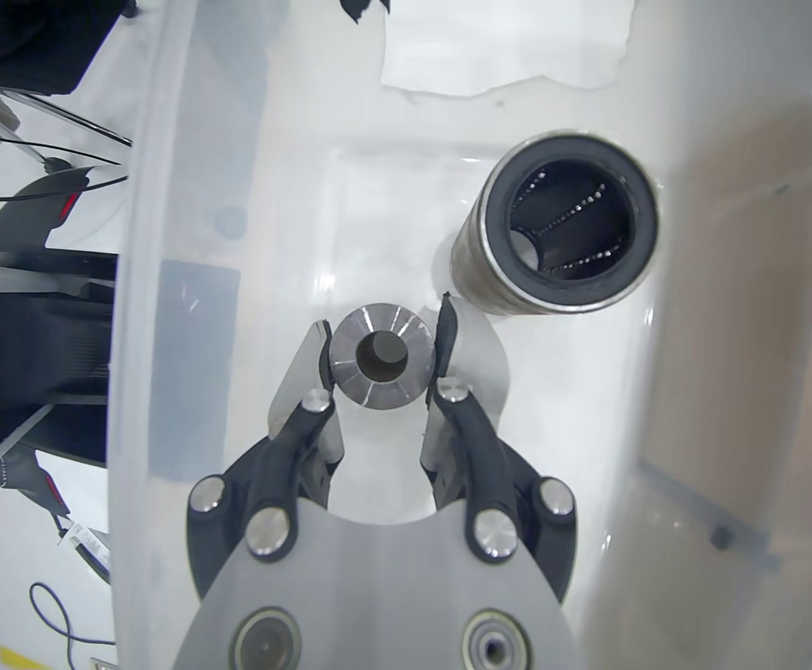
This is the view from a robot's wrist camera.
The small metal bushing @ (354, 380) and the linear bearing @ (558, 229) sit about 10cm from each other.
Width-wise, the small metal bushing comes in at 4cm.
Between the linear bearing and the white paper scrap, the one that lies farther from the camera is the white paper scrap.
